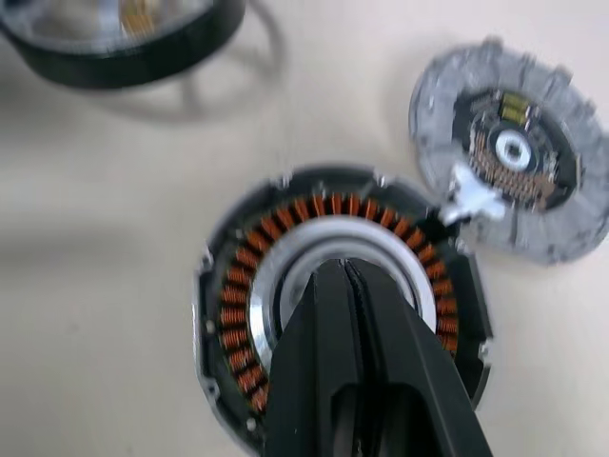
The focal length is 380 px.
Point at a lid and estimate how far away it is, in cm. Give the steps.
Location: (512, 147)
Edge pixels: (467, 47), (561, 261)
Size in pixels = √((561 - 467)² + (261 - 47)²) = 234 px
Physical size ≈ 8.8 cm
Distance from the camera = focal length · physical size / size in pixels = 380 · 8.8 / 234 = 14.3 cm
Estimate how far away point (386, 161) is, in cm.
15.7
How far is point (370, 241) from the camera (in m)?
0.12
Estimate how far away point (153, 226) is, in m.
0.13
